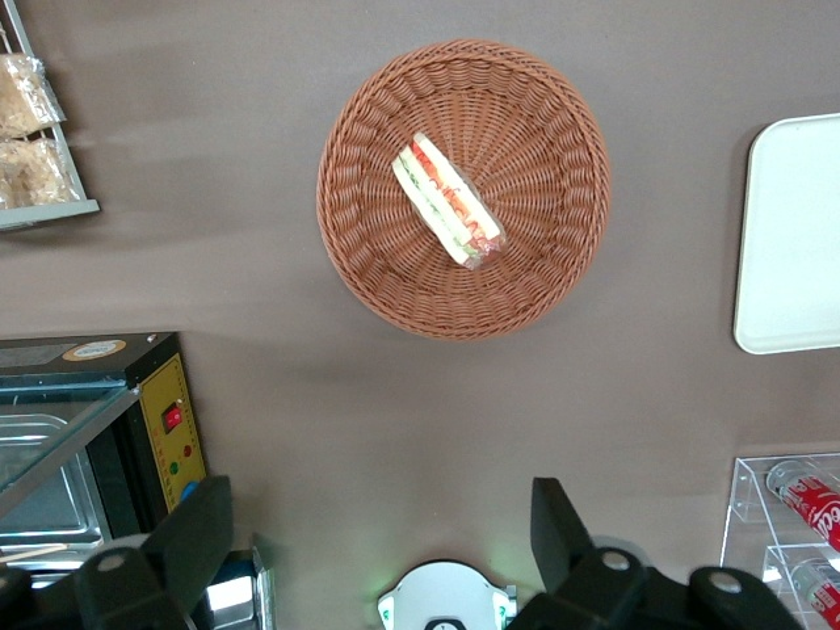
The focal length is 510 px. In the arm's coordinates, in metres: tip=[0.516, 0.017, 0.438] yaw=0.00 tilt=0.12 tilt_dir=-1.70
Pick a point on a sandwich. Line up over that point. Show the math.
Sandwich: at (446, 198)
Going straight down, the gripper lands at: (416, 261)
Error right in the picture ≈ 0.031 m
Error up in the picture ≈ 0.072 m
Picture right, in the arm's axes = (cos(yaw), sin(yaw)) = (cos(0.00), sin(0.00)) = (1.000, 0.000)
Picture up, in the arm's axes = (-sin(yaw), cos(yaw)) = (0.000, 1.000)
Move = error right × picture right + error up × picture up = 0.031 × (1.000, 0.000) + 0.072 × (0.000, 1.000) = (0.031, 0.072) m
Goal = tip + move = (0.516, 0.017) + (0.031, 0.072) = (0.547, 0.089) m
Distance to move = √(0.031² + 0.072²) = 0.078 m
Already lined up (within 0.02 m)? 0.078 ≥ 0.02, so no
